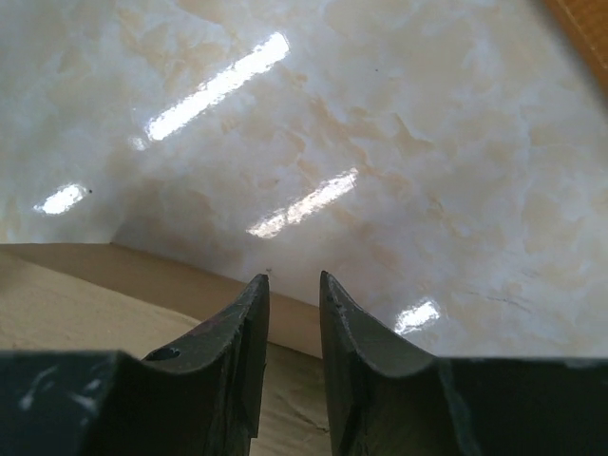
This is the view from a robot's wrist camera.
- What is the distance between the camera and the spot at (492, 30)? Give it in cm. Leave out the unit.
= 19.0
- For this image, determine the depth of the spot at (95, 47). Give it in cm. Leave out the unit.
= 23.4
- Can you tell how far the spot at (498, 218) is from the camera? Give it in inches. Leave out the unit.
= 7.9
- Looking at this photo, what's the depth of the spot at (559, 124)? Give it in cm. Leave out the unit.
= 18.9
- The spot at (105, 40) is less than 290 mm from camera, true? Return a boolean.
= True
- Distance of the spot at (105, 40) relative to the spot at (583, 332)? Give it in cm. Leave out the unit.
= 32.8
